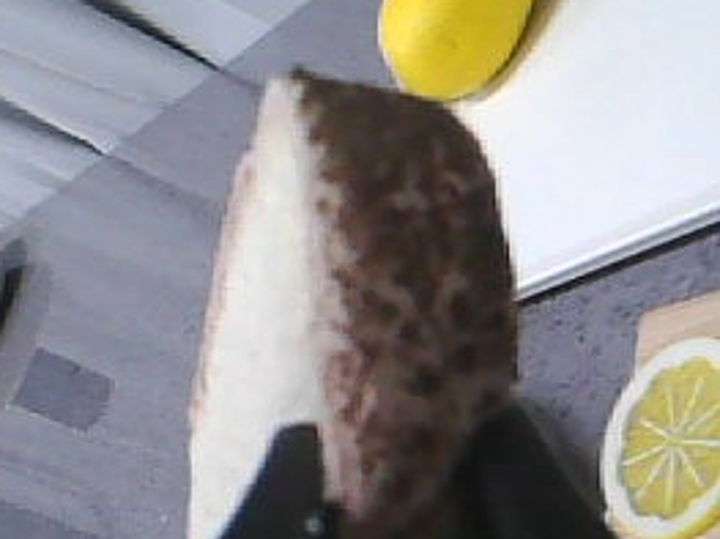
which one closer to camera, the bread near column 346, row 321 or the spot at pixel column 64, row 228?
The bread near column 346, row 321
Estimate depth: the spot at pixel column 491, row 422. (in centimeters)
10.8 cm
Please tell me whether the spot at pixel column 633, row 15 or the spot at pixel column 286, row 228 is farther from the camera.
The spot at pixel column 633, row 15
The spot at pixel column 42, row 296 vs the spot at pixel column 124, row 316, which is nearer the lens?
The spot at pixel column 124, row 316
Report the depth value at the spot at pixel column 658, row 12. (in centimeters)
51.4 cm
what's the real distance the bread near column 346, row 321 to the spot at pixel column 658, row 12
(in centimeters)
43.9 cm
